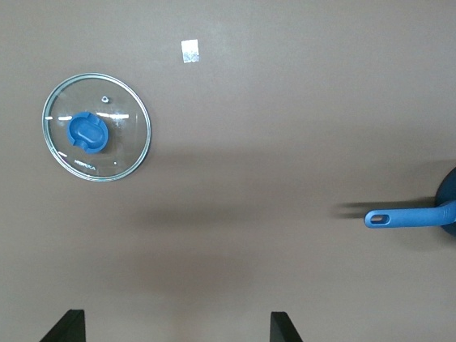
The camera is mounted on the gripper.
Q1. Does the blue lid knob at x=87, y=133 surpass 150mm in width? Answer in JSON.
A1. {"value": false}

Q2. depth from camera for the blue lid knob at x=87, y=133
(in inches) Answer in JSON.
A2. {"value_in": 19}

